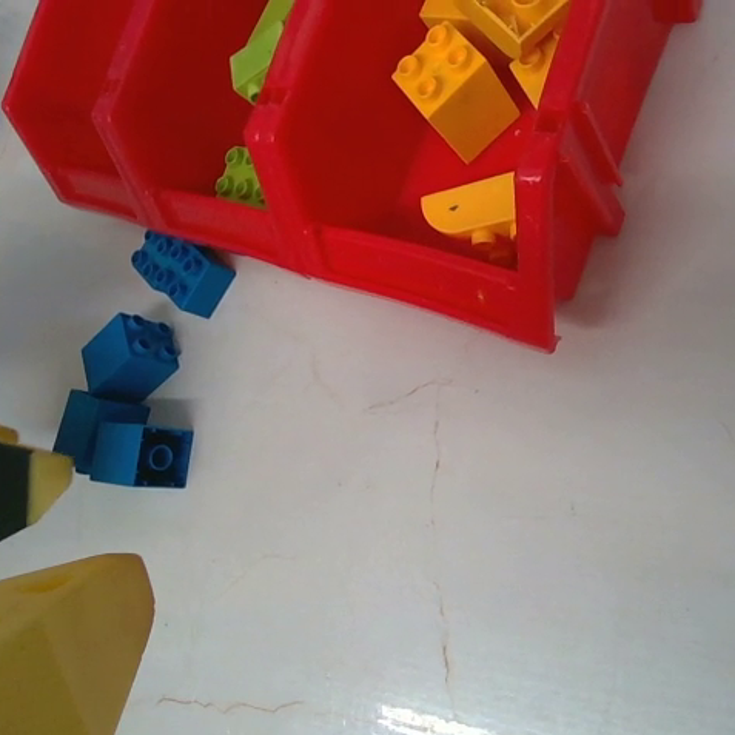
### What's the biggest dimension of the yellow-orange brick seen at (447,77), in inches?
Estimated 1.9 in.

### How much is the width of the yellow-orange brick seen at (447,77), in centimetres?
Around 3.2 cm across.

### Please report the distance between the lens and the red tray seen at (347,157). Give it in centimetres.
Its depth is about 25.3 cm.

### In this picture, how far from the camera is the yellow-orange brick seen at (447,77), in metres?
The yellow-orange brick seen at (447,77) sits about 0.237 m away.

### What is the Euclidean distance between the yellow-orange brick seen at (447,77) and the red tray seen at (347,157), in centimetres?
Roughly 5.2 cm in a straight line.

